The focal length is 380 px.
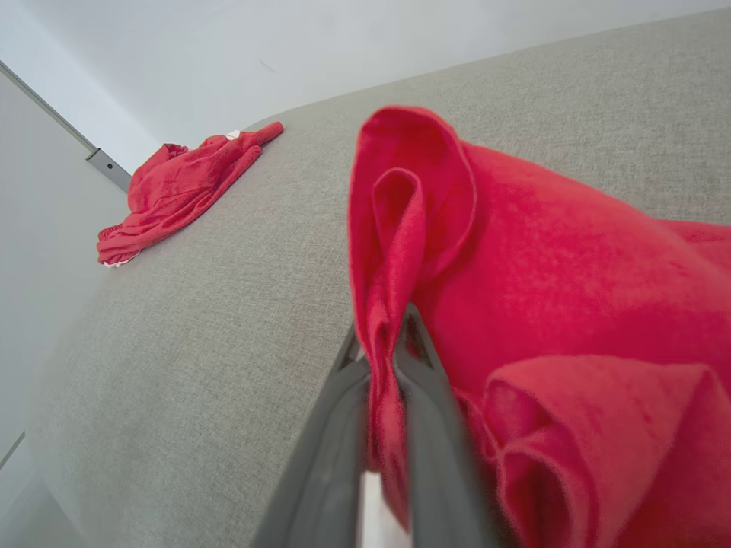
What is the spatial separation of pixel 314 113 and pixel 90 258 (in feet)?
2.855

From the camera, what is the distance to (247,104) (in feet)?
2.562

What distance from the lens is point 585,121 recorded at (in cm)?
19.7

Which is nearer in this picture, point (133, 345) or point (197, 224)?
point (133, 345)

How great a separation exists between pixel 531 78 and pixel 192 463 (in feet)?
1.051

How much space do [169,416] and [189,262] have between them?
0.472ft

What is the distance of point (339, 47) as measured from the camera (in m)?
0.582

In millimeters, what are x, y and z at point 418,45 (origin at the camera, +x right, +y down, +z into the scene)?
(72, -307, 517)

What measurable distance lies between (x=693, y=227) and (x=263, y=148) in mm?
406

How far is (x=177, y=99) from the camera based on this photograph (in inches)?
34.74

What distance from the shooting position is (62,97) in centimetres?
95.3

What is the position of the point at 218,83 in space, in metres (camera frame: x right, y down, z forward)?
(-0.284, -0.370, 0.776)

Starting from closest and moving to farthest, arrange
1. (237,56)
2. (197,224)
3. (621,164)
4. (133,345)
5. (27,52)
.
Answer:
(621,164) < (133,345) < (197,224) < (237,56) < (27,52)

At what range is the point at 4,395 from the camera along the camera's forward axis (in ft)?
2.921

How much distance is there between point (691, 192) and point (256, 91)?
75.2 centimetres

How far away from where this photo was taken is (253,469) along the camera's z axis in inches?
7.08

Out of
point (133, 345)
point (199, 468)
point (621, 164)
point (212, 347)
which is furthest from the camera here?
point (133, 345)

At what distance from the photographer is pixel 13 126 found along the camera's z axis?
2.915 feet

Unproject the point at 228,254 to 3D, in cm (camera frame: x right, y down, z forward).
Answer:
(-10.8, -1.5, 30.9)

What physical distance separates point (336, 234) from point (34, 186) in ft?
3.357

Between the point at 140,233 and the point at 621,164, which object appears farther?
the point at 140,233

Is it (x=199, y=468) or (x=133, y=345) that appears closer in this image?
(x=199, y=468)

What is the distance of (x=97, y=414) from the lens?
294 millimetres
